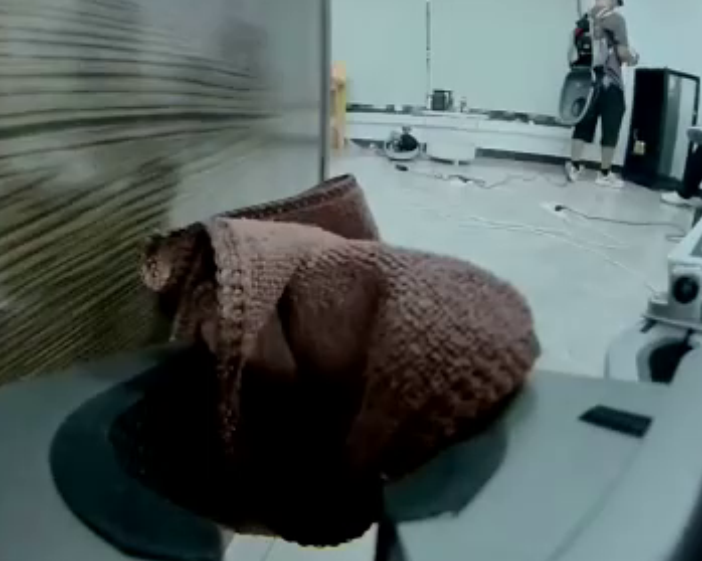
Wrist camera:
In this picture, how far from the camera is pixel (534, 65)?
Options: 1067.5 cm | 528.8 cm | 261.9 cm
261.9 cm
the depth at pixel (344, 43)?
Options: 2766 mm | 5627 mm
2766 mm
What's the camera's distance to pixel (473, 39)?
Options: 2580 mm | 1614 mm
2580 mm
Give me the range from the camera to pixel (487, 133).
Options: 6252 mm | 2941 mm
2941 mm
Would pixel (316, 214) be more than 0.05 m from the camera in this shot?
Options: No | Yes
Yes
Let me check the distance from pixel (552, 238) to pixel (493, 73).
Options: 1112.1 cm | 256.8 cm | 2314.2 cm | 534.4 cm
256.8 cm
